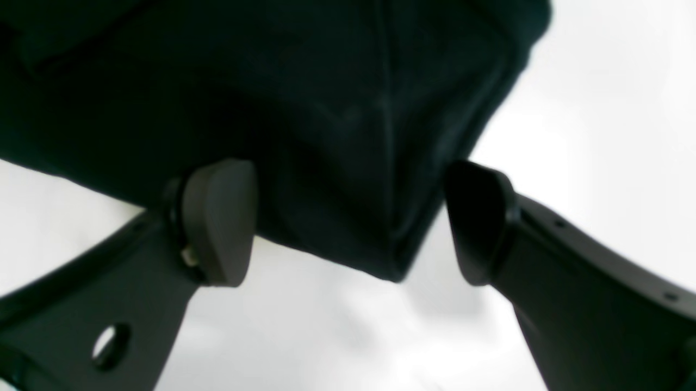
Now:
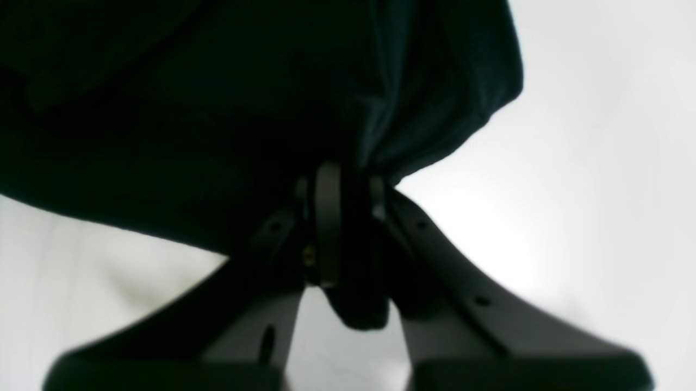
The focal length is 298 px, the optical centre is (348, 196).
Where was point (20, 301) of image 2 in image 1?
[38, 264]
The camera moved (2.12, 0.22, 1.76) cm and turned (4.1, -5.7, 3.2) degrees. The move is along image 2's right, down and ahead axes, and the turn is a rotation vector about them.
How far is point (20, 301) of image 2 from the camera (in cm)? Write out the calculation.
In image 1: (38, 264)
Lens distortion: too large to triangulate
Depth by eye ≈ 14.4 cm
